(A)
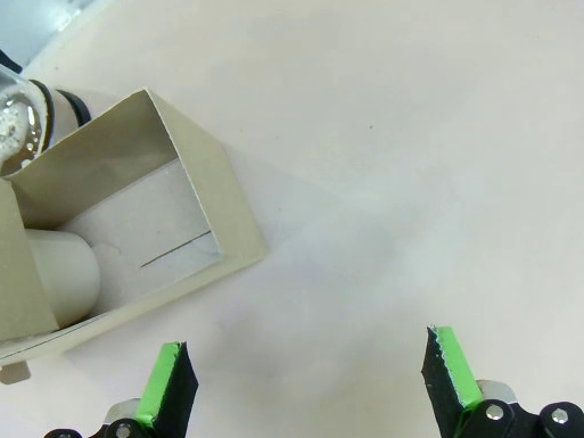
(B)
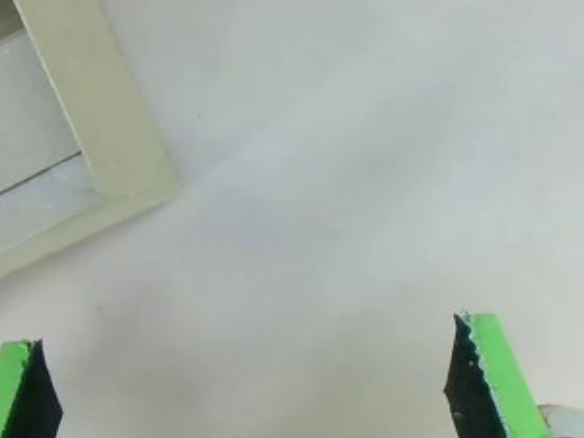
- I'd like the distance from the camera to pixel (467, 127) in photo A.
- Approx. 9.3 inches
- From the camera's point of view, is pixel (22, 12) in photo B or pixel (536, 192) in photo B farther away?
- Pixel (536, 192) in photo B
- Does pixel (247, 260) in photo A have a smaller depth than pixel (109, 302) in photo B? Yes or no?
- Yes
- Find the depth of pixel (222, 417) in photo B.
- Approx. 9.6 inches
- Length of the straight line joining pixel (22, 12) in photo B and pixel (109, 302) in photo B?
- Approx. 4.8 inches
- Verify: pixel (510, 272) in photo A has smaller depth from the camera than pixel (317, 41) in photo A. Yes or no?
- Yes
